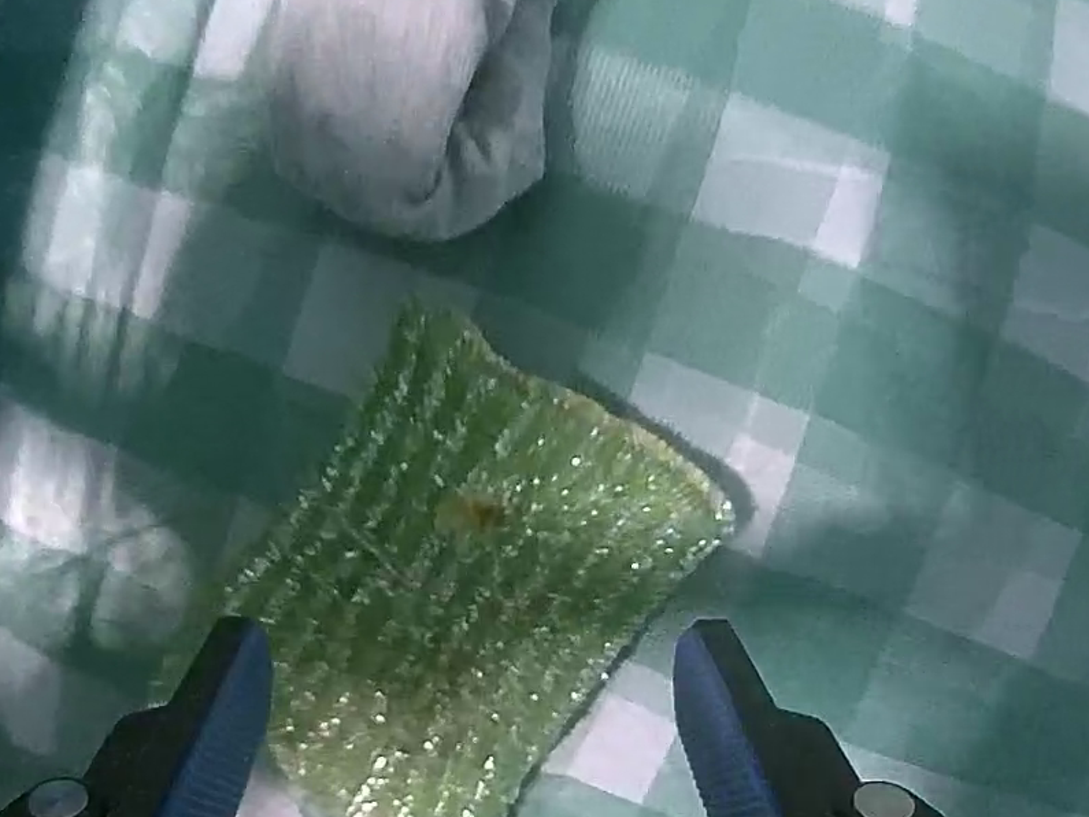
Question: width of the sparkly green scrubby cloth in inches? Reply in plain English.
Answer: That'd be about 2.9 inches.

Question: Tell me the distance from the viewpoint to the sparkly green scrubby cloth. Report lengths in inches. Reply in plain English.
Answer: Maybe 6.4 inches.

